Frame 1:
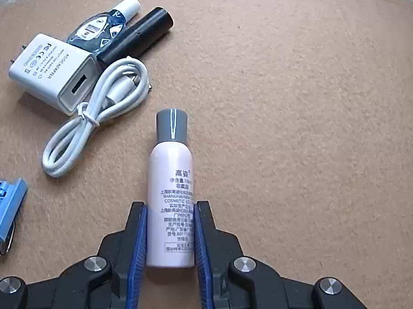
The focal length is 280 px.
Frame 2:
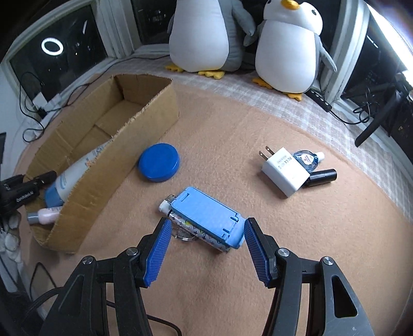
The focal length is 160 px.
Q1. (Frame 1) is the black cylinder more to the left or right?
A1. left

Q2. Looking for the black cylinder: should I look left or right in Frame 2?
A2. right

